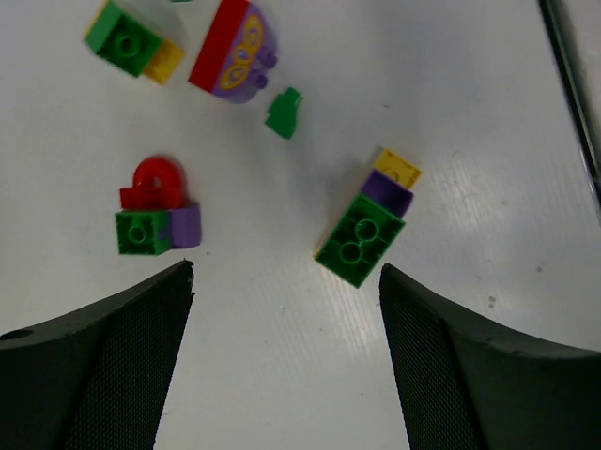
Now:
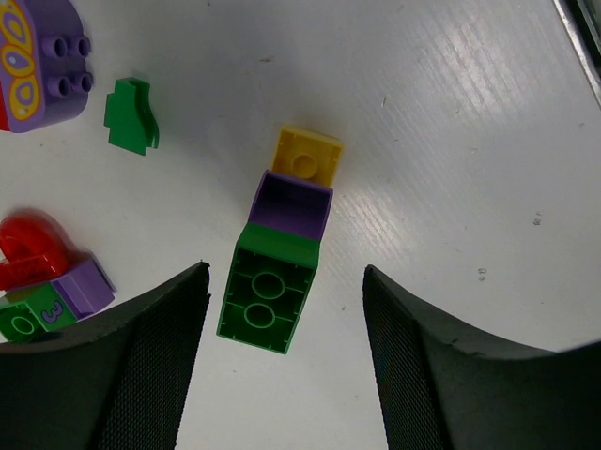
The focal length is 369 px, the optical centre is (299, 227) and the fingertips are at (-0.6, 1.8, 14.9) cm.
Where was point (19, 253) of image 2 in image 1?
[151, 183]
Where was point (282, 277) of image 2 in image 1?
[378, 226]
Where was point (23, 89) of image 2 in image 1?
[236, 71]
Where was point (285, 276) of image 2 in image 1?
[380, 226]
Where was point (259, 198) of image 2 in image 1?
[369, 180]
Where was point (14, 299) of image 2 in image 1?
[139, 212]
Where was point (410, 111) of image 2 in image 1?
[469, 165]
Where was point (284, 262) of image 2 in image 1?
[384, 215]
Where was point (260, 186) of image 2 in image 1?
[371, 172]
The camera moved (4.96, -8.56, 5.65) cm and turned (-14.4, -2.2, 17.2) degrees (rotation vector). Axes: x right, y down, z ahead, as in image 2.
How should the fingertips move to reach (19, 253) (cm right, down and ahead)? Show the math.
In image 1: (151, 183)
Lens distortion: small
With the camera's turn undone = (151, 183) rotated by (14.4, 2.2, -17.2) degrees = (140, 134)
Parallax in x = 140 - 19 = 121 px
Pixels from centre = 140 - 299 = -159 px
Depth = (focal length * move right - pixels from centre * move ahead) / parallax = (369 * 4.96 - (-159) * 5.65) / 121 = (1830.24 - (-898.35)) / 121 = 2728.59 / 121 = 22.6 cm
Right of the camera ~ -17.4 cm
Down from the camera ~ 1.6 cm
From the fingertips = (right, down, depth) - fingertips = (-17.4, 1.6, 22.6) - (-0.6, 1.8, 14.9) = (-16.8, -0.2, 7.7) cm
Would closing now pinch that exact spot? no
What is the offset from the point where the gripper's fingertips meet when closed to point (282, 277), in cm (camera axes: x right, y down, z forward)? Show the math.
In image 1: (378, 226)
Lens distortion: small
With the camera's turn undone = (378, 226) rotated by (14.4, 2.2, -17.2) degrees = (378, 105)
Parallax in y = 105 - 277 = -172 px
Pixels from centre = 105 - 227 = -122 px
Depth = (focal length * move down - pixels from centre * move ahead) / parallax = (369 * (-8.56) - (-122) * 5.65) / (-172) = (-3158.64 - (-689.3)) / (-172) = -2469.34 / (-172) = 14.4 cm
Right of the camera = (x - centre x) * depth / focal length = (282 - 299) * 14.4 / 369 = -0.7 cm
Down from the camera = (y - centre y) * depth / focal length = (277 - 227) * 14.4 / 369 = 2.0 cm
From the fingertips = (right, down, depth) - fingertips = (-0.7, 2.0, 14.4) - (-0.6, 1.8, 14.9) = (-0.1, 0.2, -0.5) cm
Would closing now pinch that exact spot? yes
